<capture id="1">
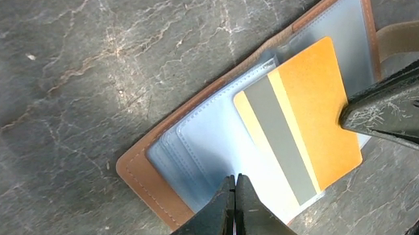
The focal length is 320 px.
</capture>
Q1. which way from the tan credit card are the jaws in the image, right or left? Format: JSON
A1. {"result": "left"}

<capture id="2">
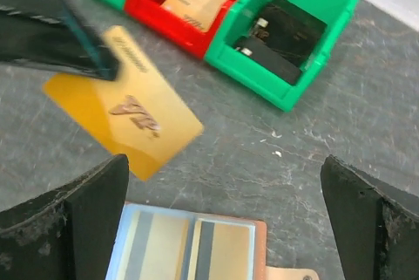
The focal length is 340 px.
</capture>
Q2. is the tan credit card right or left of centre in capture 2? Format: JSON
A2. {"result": "left"}

